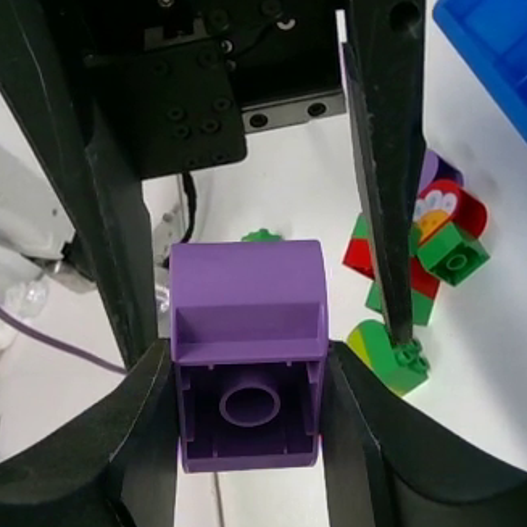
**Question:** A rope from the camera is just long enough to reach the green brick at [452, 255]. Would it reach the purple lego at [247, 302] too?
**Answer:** Yes.

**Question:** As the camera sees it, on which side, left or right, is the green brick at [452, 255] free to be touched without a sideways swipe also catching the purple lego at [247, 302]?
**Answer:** Right.

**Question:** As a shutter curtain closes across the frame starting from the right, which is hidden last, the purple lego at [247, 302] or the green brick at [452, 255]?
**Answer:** The purple lego.

